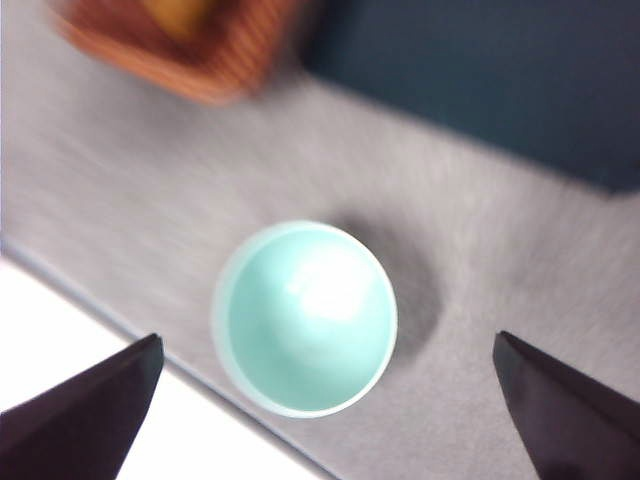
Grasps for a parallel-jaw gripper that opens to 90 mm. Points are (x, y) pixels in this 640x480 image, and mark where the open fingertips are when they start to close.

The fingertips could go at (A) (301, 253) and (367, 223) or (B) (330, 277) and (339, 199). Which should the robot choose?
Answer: B

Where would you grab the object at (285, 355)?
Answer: [[313, 304], [324, 422]]

